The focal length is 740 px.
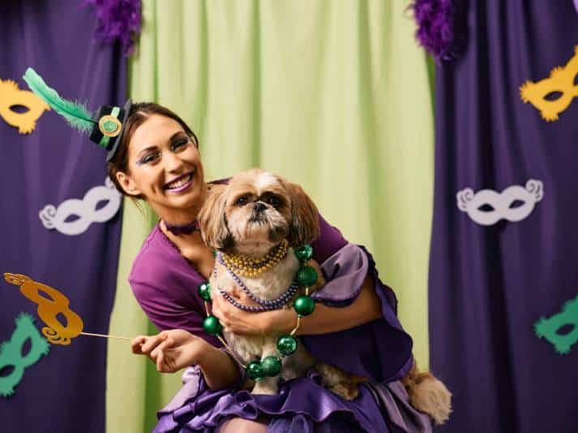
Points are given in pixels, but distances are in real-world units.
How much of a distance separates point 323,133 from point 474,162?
59 centimetres

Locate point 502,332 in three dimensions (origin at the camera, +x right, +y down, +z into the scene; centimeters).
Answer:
(83, 45, 288)

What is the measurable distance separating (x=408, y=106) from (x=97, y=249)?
1.35 meters

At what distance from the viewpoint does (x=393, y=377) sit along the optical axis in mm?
1683

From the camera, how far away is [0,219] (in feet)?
9.90

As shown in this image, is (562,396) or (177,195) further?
(562,396)

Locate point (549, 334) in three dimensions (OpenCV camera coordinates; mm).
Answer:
(1000, 452, 2829)

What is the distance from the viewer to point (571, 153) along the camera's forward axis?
283 centimetres

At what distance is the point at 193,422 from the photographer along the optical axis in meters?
1.66

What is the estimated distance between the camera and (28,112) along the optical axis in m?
3.00

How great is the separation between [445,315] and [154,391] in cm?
121

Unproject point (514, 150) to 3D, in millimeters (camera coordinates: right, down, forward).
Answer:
(868, -254, 2849)

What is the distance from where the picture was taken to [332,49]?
2904mm

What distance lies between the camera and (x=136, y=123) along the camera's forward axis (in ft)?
5.90

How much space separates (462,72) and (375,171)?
0.50 meters

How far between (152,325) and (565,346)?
1.60m

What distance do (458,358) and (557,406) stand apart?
1.36 feet

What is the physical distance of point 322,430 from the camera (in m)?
1.58

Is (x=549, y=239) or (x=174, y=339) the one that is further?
(x=549, y=239)

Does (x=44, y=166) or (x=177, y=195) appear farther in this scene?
(x=44, y=166)

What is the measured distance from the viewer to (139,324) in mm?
2910
